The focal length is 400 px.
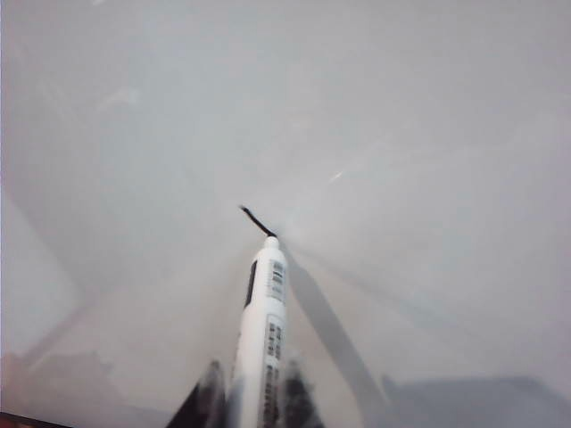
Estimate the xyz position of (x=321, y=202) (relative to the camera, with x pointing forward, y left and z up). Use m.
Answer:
(0.164, -0.013, 0.004)

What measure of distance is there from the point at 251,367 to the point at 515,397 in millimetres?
129

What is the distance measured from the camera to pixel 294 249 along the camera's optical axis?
178mm

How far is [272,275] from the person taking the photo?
149mm

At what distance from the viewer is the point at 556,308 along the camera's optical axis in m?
0.148

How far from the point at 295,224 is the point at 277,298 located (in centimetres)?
4.2

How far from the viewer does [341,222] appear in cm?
16.5

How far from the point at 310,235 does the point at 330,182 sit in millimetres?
27

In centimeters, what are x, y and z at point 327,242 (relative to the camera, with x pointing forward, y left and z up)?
(17.1, -1.6, -1.3)

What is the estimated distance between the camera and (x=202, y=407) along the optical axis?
8.1cm

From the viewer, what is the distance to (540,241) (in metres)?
0.140

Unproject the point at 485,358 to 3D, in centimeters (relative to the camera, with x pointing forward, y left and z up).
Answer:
(16.8, -8.1, -6.0)

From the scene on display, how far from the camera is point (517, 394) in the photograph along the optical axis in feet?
0.561

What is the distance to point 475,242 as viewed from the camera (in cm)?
14.9

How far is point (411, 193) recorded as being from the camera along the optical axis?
0.490 feet
